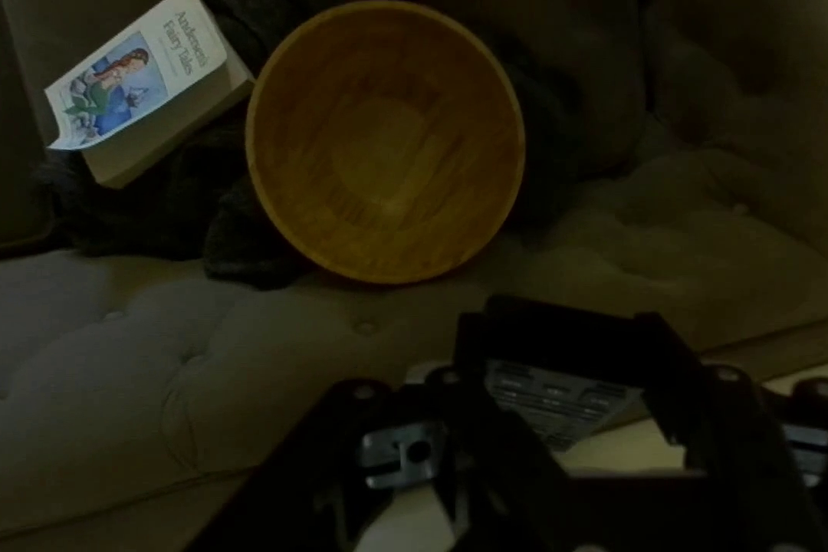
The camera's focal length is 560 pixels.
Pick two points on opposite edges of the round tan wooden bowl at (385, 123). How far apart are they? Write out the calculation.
True size ≈ 27.4 cm
Edge pixels: (246, 142), (524, 142)
Size in pixels = 524 − 246 = 278 px
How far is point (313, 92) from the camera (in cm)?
61.2
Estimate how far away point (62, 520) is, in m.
0.445
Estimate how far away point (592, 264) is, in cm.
66.0
